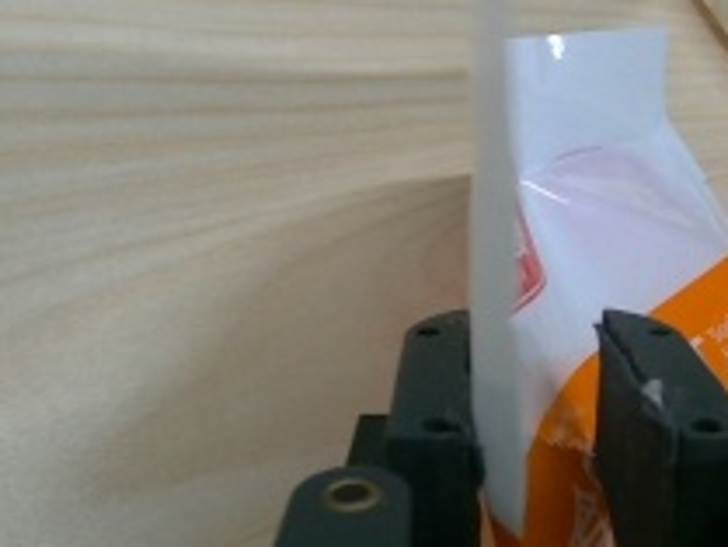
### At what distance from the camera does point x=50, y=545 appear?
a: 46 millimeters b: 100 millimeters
b

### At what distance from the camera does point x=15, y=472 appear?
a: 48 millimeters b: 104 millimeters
b

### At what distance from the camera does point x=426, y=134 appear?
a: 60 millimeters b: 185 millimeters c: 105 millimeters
b

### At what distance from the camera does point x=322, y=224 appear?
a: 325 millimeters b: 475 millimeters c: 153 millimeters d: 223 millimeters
c

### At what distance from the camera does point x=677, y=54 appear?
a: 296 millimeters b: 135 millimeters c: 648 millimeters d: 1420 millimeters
a

